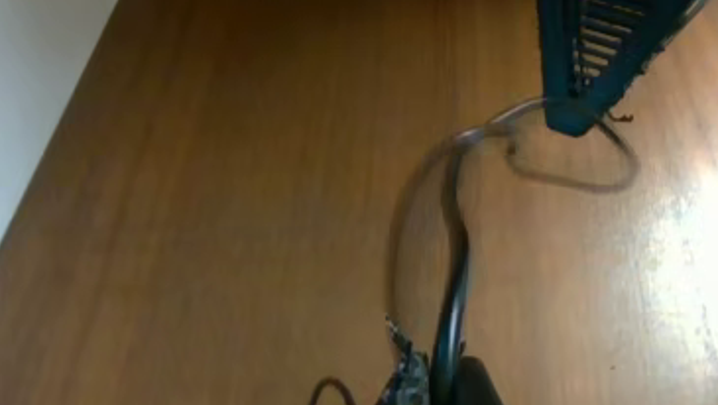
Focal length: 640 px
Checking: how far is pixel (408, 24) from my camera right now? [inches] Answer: 29.0
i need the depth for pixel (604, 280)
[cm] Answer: 51.7
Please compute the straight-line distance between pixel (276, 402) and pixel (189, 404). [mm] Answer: 66
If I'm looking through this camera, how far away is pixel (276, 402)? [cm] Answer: 50.5
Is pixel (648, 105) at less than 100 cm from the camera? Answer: yes
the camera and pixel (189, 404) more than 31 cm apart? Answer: yes
